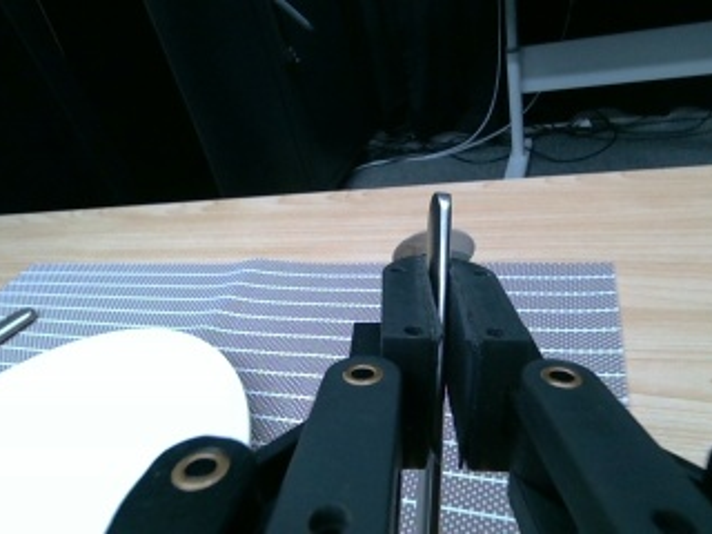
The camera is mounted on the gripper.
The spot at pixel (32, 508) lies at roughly 21.1 centimeters from the camera.
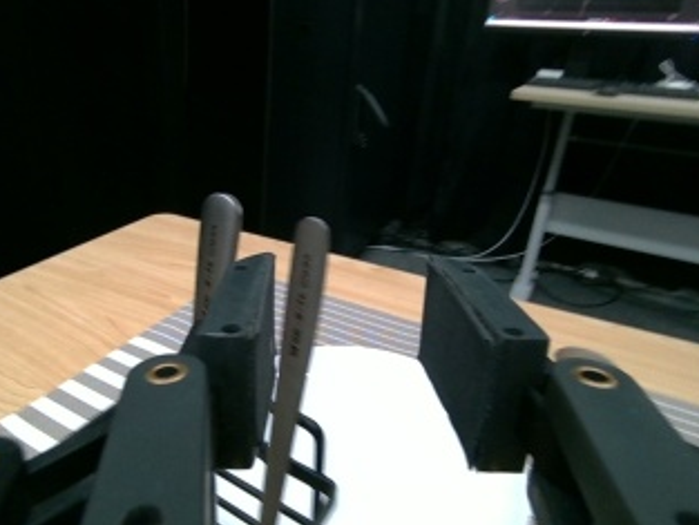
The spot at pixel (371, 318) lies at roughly 46.2 centimeters from the camera.
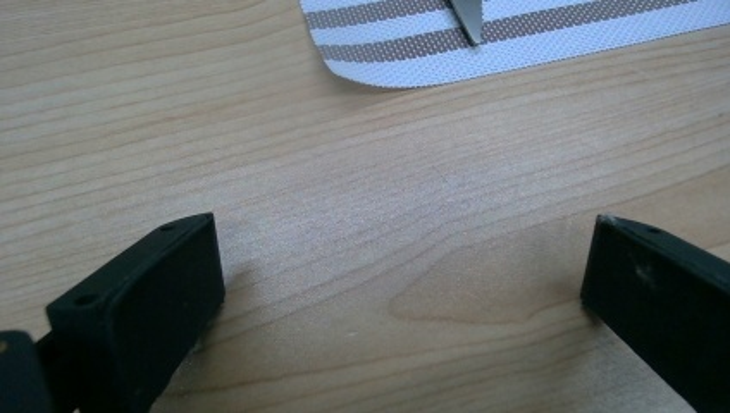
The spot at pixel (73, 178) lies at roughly 11.3 centimeters from the camera.
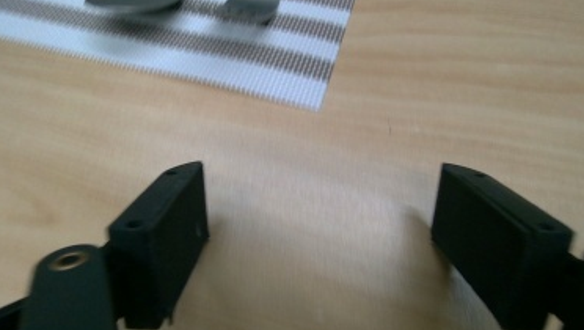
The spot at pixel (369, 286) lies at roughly 9.7 centimeters from the camera.
